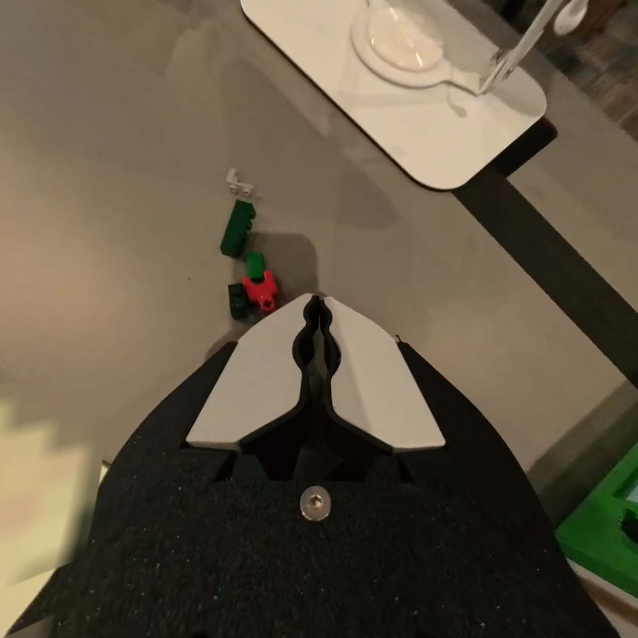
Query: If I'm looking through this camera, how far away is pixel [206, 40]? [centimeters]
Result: 19.0 cm
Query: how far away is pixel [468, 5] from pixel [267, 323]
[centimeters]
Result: 35.9 cm
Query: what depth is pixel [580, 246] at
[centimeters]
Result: 19.5 cm
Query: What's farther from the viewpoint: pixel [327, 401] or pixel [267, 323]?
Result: Pixel [267, 323]
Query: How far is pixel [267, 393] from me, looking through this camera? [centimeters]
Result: 7.6 cm
